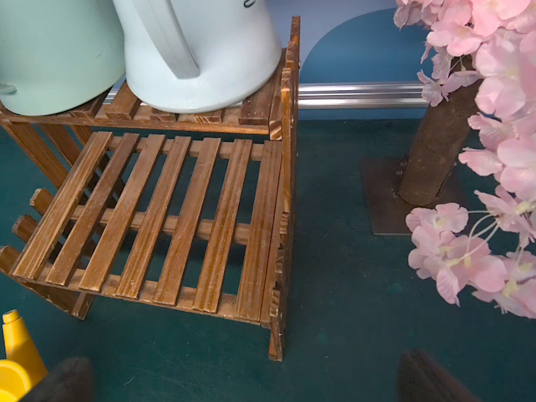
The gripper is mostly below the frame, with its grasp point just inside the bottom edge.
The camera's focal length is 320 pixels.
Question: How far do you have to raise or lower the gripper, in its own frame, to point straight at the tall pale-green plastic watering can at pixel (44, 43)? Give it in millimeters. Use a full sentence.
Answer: The up/down offset of the tall pale-green plastic watering can at pixel (44, 43) from the tool axis, in the tool frame, is 77 mm up.

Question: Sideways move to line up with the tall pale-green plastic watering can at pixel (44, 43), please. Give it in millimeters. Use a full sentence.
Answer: The TCP must translate sideways to align with the tall pale-green plastic watering can at pixel (44, 43), by 152 mm to the left.

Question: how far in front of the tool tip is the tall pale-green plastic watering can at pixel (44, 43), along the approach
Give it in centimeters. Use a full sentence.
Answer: To be level with the tall pale-green plastic watering can at pixel (44, 43), the gripper must still advance 21.6 cm.

